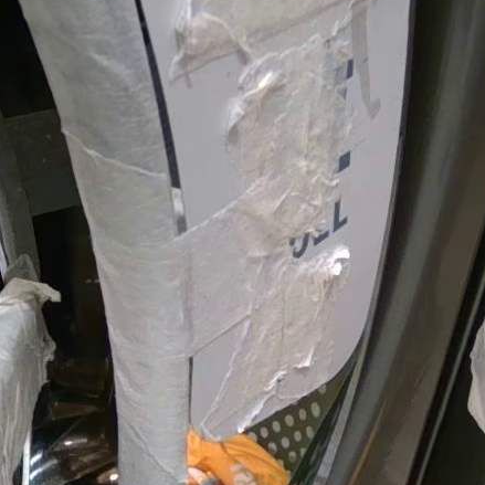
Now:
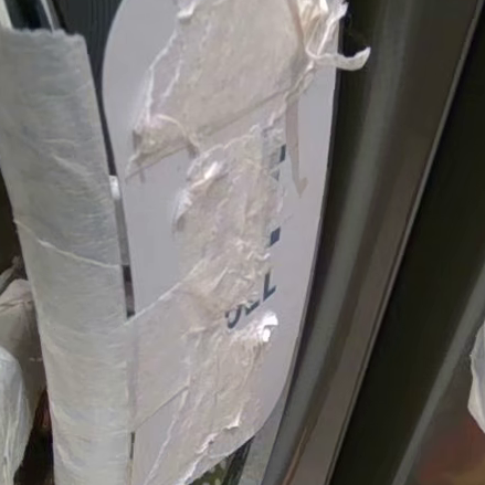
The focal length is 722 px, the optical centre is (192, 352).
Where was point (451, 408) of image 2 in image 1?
out of view
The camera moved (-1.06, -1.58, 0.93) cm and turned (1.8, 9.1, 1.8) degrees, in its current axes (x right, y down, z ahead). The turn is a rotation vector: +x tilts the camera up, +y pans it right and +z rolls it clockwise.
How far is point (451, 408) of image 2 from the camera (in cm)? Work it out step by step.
Match in image 1: out of view, so can't triangulate
Depth by eye ≈ 25.2 cm
